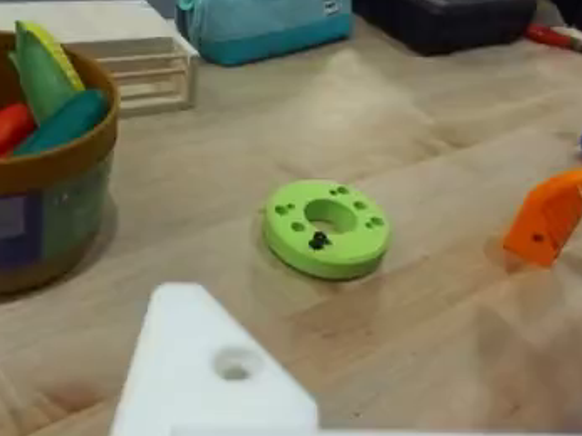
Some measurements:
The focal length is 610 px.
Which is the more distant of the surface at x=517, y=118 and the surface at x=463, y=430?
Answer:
the surface at x=517, y=118
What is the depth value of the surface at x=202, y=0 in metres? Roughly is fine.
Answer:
0.57 m
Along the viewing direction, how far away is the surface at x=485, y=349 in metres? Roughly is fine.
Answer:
0.38 m
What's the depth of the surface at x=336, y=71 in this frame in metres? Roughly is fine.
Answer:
0.66 m
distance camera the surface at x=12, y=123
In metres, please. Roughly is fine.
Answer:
0.36 m
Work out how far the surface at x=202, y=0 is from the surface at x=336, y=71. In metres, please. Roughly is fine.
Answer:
0.16 m
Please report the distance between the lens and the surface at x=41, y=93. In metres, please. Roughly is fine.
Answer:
0.34 m
